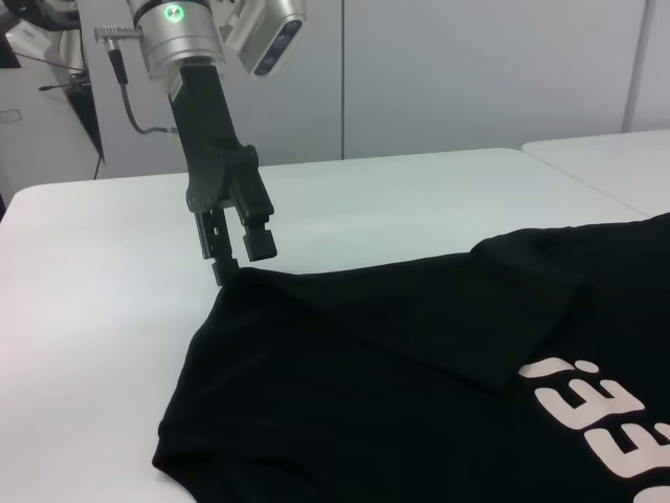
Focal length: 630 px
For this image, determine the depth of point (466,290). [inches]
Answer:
18.6 inches
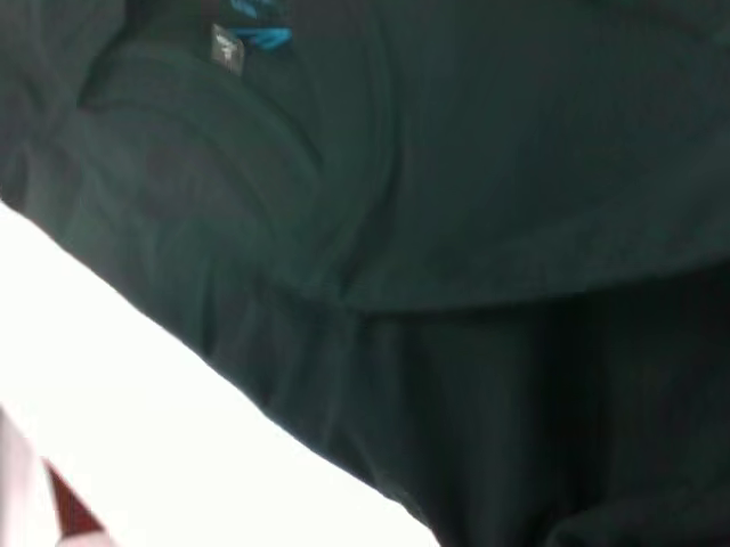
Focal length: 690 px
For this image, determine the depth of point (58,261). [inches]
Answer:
13.7 inches
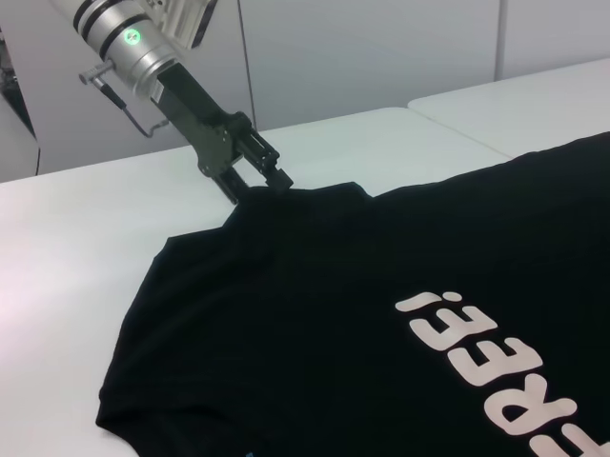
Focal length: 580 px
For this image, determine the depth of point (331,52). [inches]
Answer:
34.3 inches
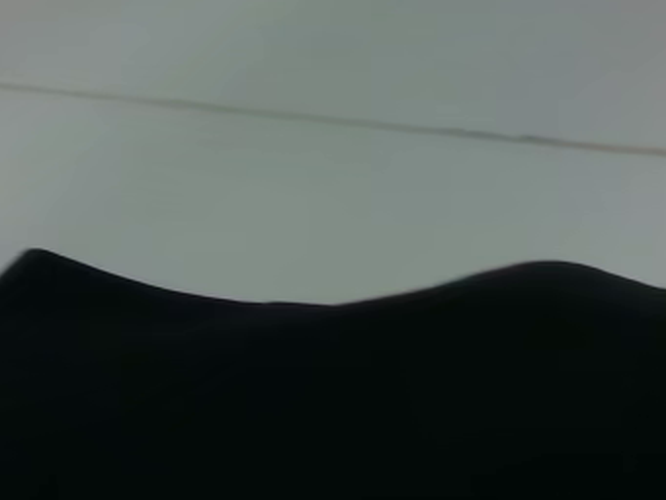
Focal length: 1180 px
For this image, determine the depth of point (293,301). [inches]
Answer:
15.4 inches
